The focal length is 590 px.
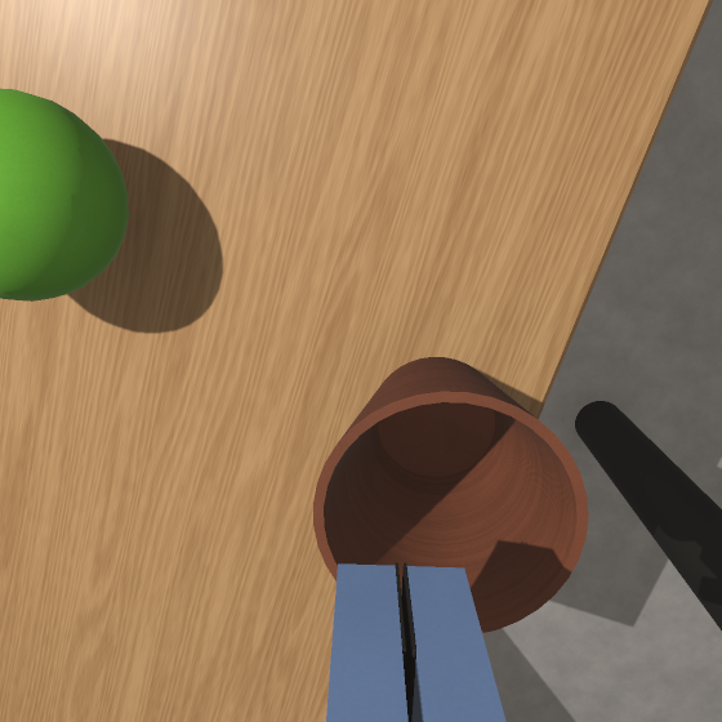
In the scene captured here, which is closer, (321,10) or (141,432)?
(321,10)

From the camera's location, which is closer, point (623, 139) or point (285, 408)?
point (623, 139)

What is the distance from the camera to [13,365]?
0.25 metres

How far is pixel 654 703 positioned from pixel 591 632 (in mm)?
230

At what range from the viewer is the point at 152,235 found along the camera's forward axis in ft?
0.75

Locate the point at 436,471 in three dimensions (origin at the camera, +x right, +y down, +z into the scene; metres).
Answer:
(0.031, 0.045, 0.240)

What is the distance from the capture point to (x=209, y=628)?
27.3cm

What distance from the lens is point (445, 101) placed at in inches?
8.18

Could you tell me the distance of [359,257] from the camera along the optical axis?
0.735ft

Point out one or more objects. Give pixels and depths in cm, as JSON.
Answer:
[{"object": "cup", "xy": [454, 490], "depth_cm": 23.0}, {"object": "ball", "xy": [54, 200], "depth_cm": 17.2}]

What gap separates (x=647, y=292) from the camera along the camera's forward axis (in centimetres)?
106.5

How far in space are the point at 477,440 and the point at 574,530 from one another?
0.252 ft

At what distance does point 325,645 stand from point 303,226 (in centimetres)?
18.8

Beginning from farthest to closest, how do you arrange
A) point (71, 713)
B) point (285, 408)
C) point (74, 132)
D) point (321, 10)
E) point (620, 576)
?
1. point (620, 576)
2. point (71, 713)
3. point (285, 408)
4. point (321, 10)
5. point (74, 132)

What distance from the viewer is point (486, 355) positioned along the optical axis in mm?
230

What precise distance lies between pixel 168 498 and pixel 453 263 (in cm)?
15.7

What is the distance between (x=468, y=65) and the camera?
0.20 meters

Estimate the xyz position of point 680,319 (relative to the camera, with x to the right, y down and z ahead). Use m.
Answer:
(0.580, -0.076, 1.073)
